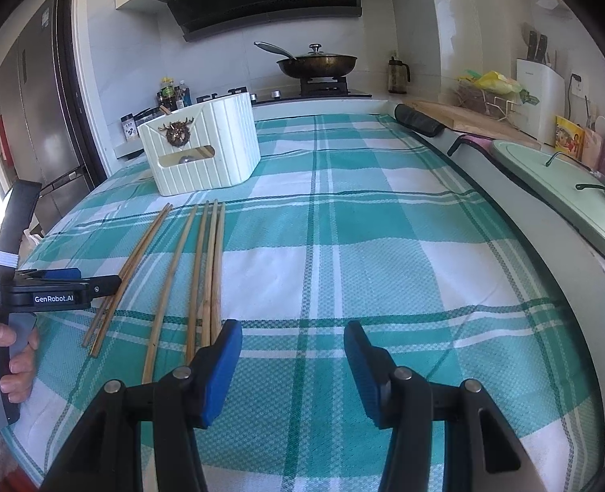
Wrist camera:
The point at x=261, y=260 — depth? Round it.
Looks like 8 inches.
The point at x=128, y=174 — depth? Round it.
Looks like 21 inches.
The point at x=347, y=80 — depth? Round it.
Looks like 42 inches.
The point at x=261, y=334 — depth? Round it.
Looks like 6 inches.
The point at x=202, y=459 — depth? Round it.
Looks like 3 inches.
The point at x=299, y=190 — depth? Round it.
Looks like 12 inches.
